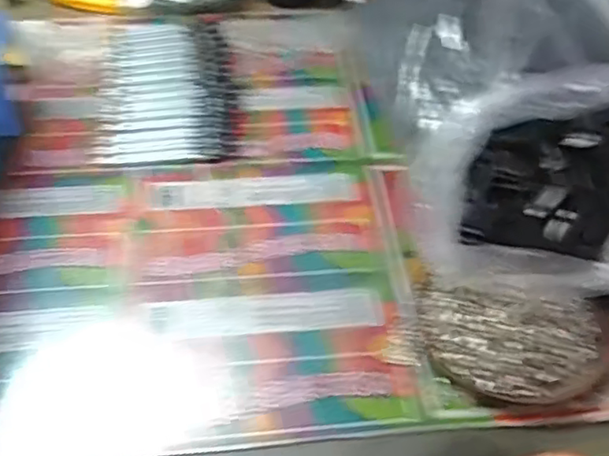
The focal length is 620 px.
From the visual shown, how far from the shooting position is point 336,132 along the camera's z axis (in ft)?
1.72

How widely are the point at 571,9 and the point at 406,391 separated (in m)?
0.26

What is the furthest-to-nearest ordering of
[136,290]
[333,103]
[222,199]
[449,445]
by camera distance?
[333,103]
[222,199]
[136,290]
[449,445]

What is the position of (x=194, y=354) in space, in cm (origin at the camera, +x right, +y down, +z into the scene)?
(-6.7, 7.7, 37.4)

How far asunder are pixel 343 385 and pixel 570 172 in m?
0.21

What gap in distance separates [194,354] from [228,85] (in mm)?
272

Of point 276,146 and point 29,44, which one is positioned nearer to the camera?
point 276,146

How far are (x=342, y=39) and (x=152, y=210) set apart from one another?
0.26 m

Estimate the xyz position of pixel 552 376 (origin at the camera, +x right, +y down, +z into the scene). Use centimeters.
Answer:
(14.4, 8.6, 35.4)

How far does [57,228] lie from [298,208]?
173 millimetres

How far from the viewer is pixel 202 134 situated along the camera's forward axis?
19.92 inches

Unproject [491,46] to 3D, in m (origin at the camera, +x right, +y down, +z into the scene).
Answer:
(0.118, -0.115, 0.396)

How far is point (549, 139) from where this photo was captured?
1.356 feet

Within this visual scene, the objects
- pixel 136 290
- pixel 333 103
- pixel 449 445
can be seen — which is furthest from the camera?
pixel 333 103

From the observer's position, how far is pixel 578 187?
16.24 inches

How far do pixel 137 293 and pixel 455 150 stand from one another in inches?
8.70

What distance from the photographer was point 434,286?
388 mm

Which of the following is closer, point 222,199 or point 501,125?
point 501,125

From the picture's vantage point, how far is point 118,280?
41.3 cm

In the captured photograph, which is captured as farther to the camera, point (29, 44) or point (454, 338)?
point (29, 44)

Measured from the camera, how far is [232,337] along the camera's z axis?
38.0 centimetres

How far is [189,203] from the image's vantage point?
1.508ft

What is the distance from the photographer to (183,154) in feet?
1.61
